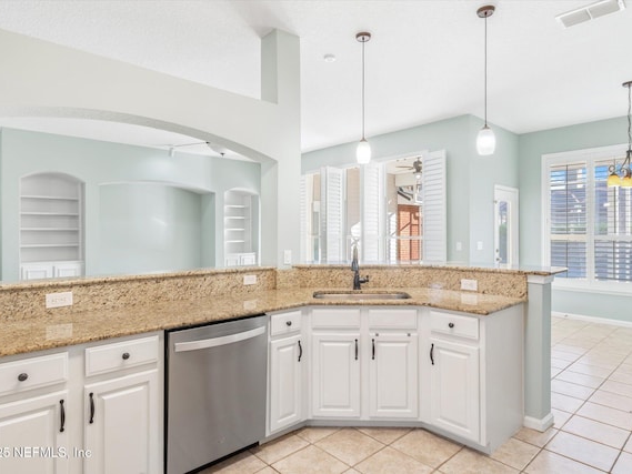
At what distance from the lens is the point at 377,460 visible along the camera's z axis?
2.28 meters

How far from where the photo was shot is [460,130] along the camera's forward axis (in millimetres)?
5257

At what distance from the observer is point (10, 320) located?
2.05m

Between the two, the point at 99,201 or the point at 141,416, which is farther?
the point at 99,201

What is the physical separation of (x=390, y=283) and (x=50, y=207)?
589 centimetres

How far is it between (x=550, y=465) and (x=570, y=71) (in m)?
3.66

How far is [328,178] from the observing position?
22.1 ft

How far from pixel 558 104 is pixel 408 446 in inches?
183

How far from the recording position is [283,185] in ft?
10.4

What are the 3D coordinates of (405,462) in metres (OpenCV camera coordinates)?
(0.54, 1.34, 2.26)

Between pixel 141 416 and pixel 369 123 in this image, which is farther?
pixel 369 123

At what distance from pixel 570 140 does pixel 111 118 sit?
6.22 meters

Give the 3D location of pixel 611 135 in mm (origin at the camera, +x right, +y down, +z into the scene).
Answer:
(4251, -1454, 5390)

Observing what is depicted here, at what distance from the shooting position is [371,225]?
6317mm

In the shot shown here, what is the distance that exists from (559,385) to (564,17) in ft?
9.98

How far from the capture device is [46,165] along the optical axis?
5.80 metres

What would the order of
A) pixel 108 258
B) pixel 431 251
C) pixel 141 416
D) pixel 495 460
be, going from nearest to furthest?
pixel 141 416
pixel 495 460
pixel 431 251
pixel 108 258

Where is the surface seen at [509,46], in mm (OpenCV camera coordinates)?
(1693, -1673, 3300)

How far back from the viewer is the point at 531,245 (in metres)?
6.15

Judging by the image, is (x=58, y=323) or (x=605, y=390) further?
(x=605, y=390)

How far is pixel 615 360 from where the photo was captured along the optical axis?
3.94 metres

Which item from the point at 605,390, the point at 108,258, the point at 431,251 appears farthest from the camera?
the point at 108,258

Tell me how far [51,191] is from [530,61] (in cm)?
696
